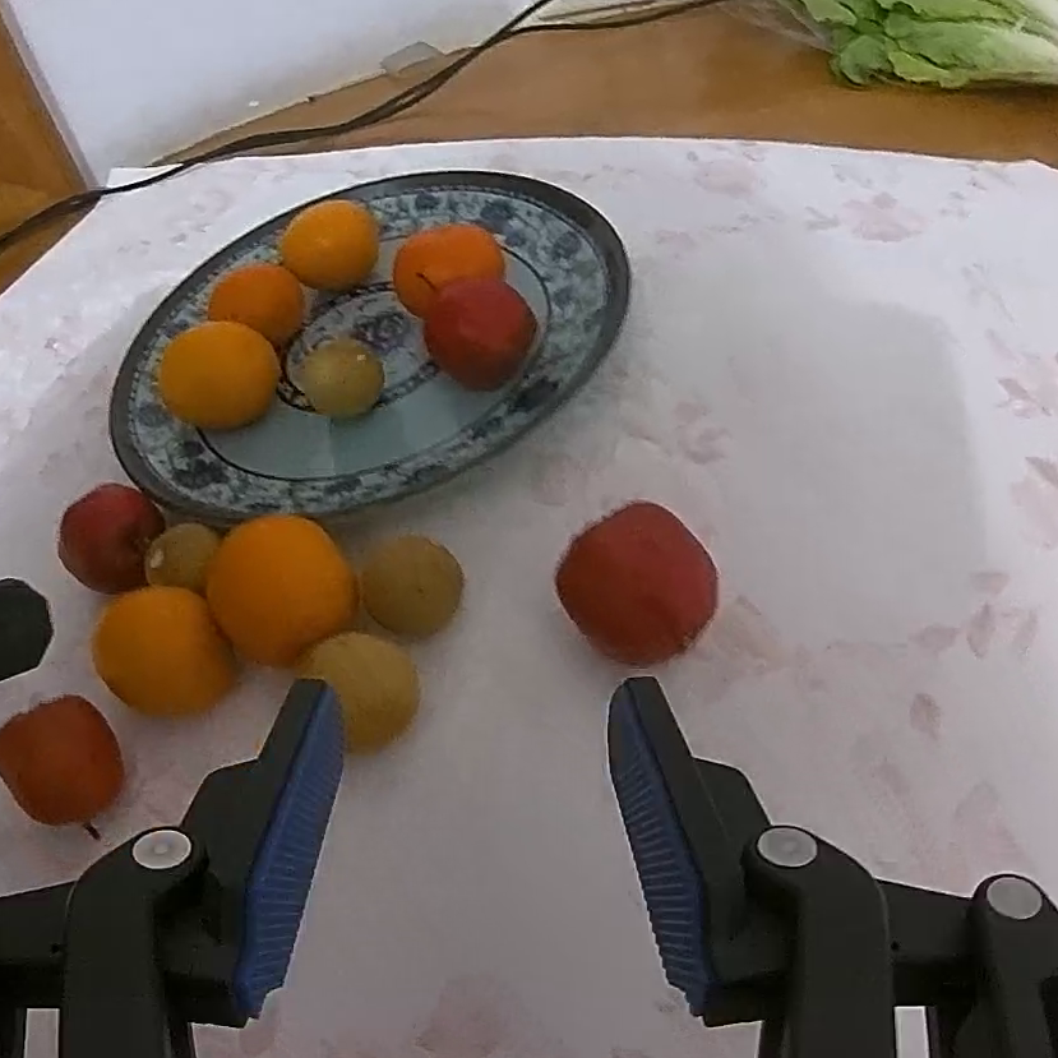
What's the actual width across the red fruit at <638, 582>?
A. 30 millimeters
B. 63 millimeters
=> A
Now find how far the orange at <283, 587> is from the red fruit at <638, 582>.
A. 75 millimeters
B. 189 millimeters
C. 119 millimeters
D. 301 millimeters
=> A
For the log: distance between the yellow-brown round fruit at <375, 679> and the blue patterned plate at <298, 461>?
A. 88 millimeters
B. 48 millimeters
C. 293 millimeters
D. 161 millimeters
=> A
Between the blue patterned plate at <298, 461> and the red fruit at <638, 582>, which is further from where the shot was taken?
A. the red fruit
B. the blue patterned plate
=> B
